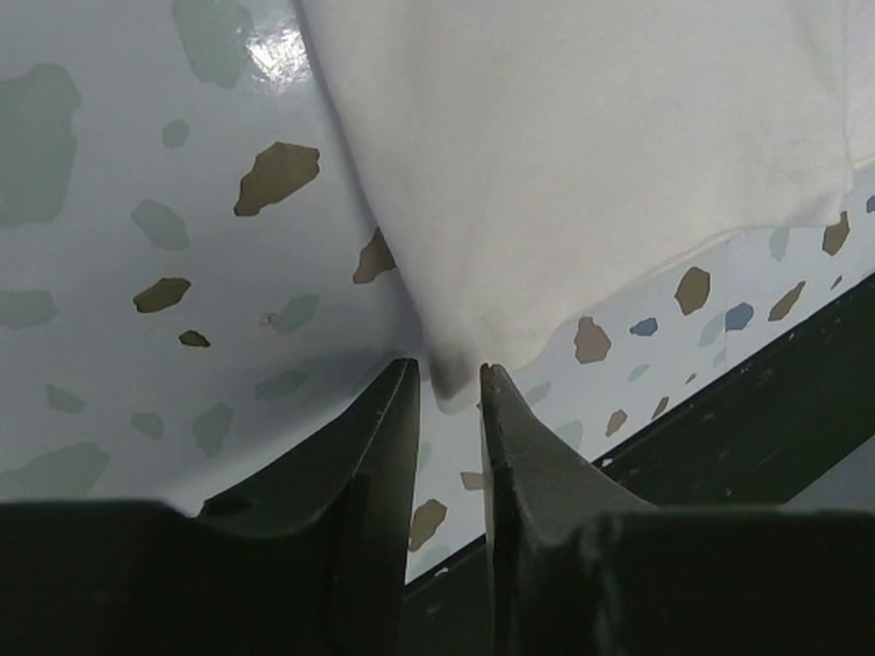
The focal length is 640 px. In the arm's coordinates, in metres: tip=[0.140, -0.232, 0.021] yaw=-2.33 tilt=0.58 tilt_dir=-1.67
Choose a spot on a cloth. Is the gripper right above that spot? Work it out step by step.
Cloth: at (589, 66)
Where the gripper would land: (426, 343)
Offset right in the image ≈ 0.043 m
Offset up in the image ≈ 0.063 m
Image right, in the arm's axes = (cos(yaw), sin(yaw)) = (cos(-2.33), sin(-2.33)) = (-0.688, -0.725)
Image up, in the arm's axes = (-sin(yaw), cos(yaw)) = (0.725, -0.688)
Move = offset right × image right + offset up × image up = 0.043 × (-0.688, -0.725) + 0.063 × (0.725, -0.688) = (0.016, -0.075) m
Goal = tip + move = (0.140, -0.232) + (0.016, -0.075) = (0.156, -0.307) m
Distance to move = √(0.016² + (-0.075)²) = 0.077 m
Lined up (within 0.02 m)? 0.077 ≥ 0.02, so no
